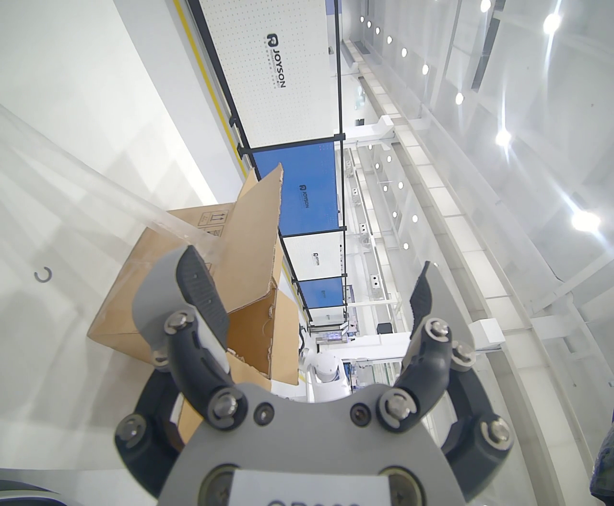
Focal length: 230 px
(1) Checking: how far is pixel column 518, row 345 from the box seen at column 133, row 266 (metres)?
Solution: 5.28
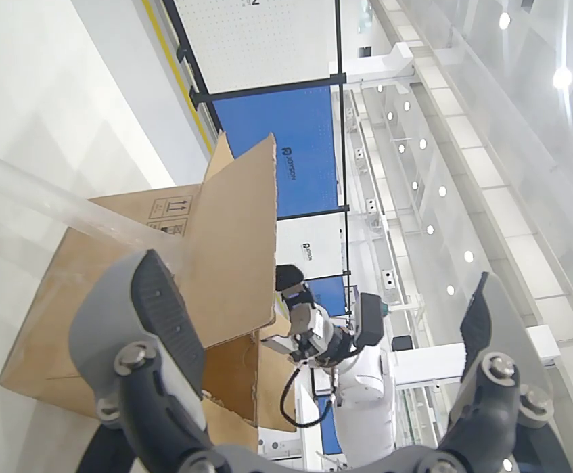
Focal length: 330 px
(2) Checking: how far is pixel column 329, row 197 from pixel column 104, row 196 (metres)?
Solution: 3.20
